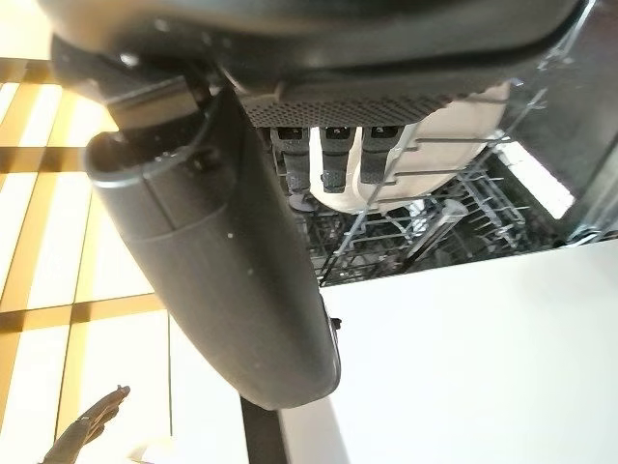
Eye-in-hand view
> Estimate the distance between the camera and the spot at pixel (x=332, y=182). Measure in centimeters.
19.1
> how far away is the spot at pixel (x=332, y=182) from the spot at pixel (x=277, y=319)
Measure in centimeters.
14.0
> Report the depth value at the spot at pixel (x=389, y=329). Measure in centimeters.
30.0
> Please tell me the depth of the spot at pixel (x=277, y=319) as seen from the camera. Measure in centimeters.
6.5
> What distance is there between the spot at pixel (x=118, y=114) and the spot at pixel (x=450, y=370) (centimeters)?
33.1
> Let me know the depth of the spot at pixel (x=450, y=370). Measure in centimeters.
28.9
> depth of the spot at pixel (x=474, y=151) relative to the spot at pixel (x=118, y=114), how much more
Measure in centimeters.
25.3
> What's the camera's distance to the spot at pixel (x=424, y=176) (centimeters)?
30.9
